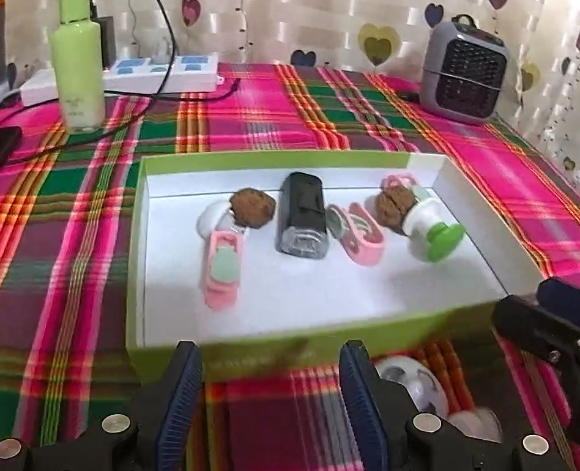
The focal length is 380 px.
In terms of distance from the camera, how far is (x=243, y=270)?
221 mm

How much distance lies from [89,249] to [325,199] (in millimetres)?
171

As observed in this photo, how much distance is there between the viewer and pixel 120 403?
0.493ft

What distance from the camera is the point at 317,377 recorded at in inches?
6.95

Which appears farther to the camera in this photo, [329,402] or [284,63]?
[284,63]

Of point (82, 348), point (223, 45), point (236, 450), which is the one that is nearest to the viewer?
point (236, 450)

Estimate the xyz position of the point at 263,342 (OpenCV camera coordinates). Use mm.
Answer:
(-10, 44, 150)

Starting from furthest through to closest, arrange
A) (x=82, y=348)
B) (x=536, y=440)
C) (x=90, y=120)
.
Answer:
(x=90, y=120) > (x=82, y=348) > (x=536, y=440)

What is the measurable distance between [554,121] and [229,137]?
33.74 inches

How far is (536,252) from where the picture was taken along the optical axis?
0.903 feet

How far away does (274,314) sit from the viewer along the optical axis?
201 millimetres

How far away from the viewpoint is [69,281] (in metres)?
0.195

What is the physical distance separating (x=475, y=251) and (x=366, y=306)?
0.113 metres

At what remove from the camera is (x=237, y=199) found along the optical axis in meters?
0.236

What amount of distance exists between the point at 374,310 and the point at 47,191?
0.256 meters

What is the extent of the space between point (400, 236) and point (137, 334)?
7.43 inches

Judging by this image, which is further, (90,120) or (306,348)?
(90,120)

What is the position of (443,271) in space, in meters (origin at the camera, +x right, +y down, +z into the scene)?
(0.106, 0.024, 0.244)

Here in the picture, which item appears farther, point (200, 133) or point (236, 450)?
point (200, 133)

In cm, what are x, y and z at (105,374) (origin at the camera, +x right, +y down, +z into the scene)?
(-8.9, 6.7, 15.9)

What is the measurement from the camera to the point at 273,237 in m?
0.244

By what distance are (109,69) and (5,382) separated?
0.388 m

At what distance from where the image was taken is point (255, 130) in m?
0.344
